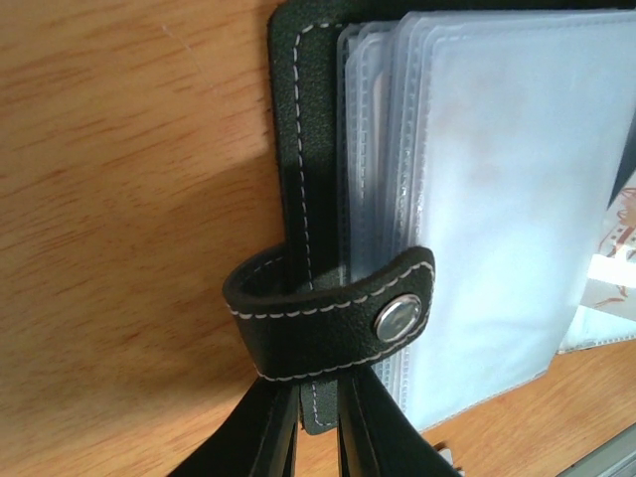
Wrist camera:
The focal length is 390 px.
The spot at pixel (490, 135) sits 7 cm from the camera.
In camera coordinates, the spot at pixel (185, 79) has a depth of 6 cm.
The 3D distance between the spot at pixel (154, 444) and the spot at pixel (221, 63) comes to 9 cm.
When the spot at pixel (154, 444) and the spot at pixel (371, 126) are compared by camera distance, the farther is the spot at pixel (154, 444).
